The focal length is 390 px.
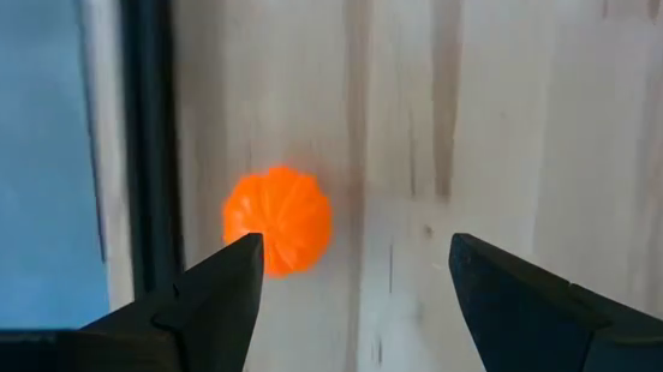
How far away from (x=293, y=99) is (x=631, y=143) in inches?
6.69

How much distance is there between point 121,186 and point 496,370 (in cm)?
17.8

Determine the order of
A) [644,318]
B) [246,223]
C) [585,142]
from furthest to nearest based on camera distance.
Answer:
1. [585,142]
2. [246,223]
3. [644,318]

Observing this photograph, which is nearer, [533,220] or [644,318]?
[644,318]

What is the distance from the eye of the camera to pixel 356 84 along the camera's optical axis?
7.59 inches

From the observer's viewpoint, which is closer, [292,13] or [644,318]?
[644,318]

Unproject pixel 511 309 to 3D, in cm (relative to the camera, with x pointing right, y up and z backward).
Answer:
(3.7, -2.5, -7.9)

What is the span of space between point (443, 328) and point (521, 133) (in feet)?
0.368

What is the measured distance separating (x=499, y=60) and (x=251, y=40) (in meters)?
0.121

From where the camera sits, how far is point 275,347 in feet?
0.726

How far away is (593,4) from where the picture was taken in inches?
7.15

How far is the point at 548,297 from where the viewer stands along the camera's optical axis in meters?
0.069

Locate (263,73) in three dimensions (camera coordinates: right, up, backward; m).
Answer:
(-0.034, 0.056, -0.194)

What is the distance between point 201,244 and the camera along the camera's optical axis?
8.28 inches

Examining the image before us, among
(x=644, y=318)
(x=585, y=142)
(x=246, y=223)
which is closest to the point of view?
(x=644, y=318)

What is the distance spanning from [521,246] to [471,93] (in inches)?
3.35

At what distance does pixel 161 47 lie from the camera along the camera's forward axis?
185mm

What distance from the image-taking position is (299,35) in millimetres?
190

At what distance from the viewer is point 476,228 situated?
20.4cm

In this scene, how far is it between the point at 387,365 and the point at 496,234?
9.6cm

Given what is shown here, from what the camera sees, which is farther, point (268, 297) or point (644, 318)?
point (268, 297)

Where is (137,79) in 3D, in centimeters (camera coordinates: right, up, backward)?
(-9.2, 5.0, -18.3)

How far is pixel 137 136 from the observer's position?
0.612ft
